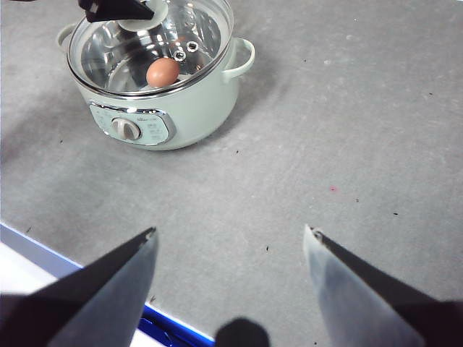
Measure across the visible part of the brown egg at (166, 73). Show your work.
Actual size ≈ 4.8 cm
Edge pixels: (147, 73), (179, 73)
Apparent size = 179 − 147 = 32 px
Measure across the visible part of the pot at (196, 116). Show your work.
Actual size ≈ 22.2 cm
Edge pixels: (87, 102), (232, 32)
Apparent size = √((232 − 87)² + (102 − 32)²) = 161 px
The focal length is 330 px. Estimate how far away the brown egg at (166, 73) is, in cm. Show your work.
Distance = focal length × actual size / apparent size = 330 × 4.8 / 32 = 49.5 cm
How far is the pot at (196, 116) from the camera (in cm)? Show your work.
Distance = focal length × actual size / apparent size = 330 × 22.2 / 161 = 45.5 cm
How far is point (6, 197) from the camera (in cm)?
49.9
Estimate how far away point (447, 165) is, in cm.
48.4
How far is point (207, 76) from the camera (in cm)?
42.8
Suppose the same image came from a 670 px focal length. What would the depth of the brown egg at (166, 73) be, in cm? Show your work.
Distance = focal length × actual size / apparent size = 670 × 4.8 / 32 = 100.5 cm
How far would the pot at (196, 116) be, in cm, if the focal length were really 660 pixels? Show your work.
Distance = focal length × actual size / apparent size = 660 × 22.2 / 161 = 91.0 cm
